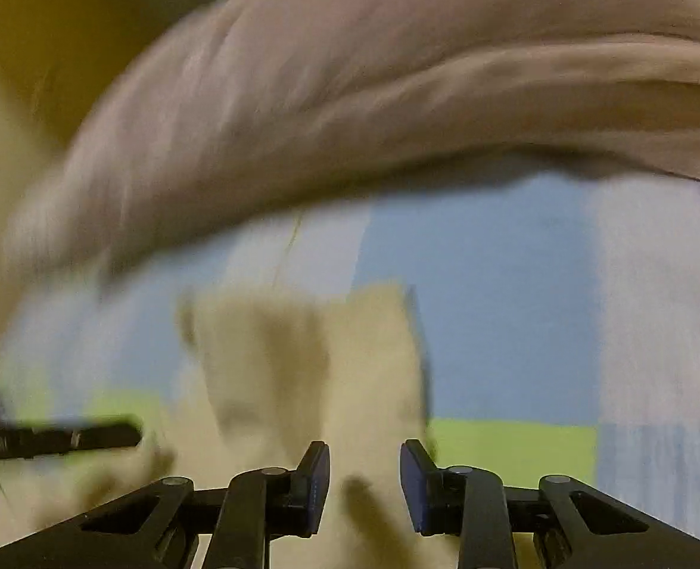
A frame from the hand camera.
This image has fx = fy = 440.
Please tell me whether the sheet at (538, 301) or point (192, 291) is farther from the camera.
point (192, 291)

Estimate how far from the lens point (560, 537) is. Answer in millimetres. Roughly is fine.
about 63 millimeters

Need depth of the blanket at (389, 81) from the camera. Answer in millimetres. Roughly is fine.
about 213 millimeters

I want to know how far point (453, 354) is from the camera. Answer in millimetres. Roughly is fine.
about 193 millimeters

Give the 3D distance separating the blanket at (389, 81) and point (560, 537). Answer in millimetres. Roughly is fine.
about 212 millimeters

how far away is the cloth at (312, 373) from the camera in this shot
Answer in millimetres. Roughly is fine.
about 194 millimeters

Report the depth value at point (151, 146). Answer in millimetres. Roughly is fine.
about 331 millimeters

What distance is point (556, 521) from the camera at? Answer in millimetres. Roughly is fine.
about 68 millimeters

